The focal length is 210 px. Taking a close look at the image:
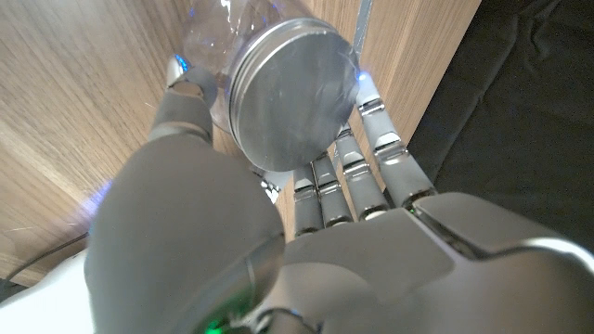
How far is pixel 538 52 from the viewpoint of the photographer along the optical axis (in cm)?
28.8

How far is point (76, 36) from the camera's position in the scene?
11.9cm

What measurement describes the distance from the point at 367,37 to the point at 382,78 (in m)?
0.055

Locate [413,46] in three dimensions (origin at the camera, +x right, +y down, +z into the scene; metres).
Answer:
(0.134, -0.139, 0.238)

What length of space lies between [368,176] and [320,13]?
0.482 ft

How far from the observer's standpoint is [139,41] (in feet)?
0.440

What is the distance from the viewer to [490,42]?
319mm

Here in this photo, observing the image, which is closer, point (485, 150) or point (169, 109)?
point (169, 109)

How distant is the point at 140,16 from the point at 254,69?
100 mm

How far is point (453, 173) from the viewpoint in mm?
453

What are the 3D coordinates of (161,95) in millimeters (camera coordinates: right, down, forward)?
(-105, -58, 157)

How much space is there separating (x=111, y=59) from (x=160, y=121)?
10.6cm

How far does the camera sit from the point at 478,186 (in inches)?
16.41

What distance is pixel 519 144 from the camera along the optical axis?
0.338 m

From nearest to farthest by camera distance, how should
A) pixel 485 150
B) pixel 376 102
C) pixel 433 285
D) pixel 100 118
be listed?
pixel 433 285, pixel 376 102, pixel 100 118, pixel 485 150

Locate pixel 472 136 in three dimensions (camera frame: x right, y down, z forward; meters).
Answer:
(0.336, -0.071, 0.394)

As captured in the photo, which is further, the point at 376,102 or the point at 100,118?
the point at 100,118

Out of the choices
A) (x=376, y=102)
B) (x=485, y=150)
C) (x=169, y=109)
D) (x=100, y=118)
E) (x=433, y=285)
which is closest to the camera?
(x=433, y=285)

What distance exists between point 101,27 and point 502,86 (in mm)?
498

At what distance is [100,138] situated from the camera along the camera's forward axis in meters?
0.155

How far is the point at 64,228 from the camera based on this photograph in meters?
0.183

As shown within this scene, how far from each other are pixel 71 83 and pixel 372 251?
19.4 cm

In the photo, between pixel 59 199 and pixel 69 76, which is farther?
pixel 59 199
